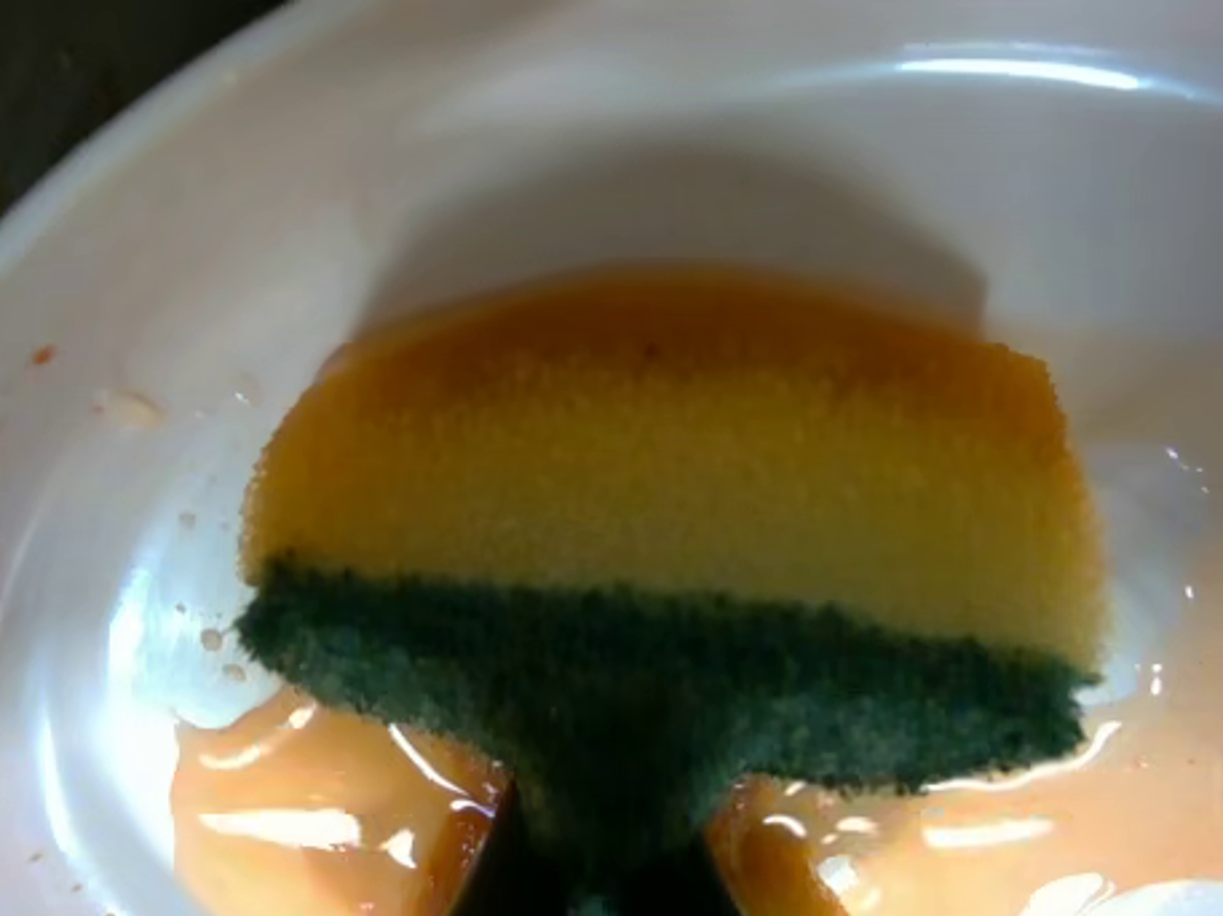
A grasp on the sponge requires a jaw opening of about 5 cm.
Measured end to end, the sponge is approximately 8 cm.
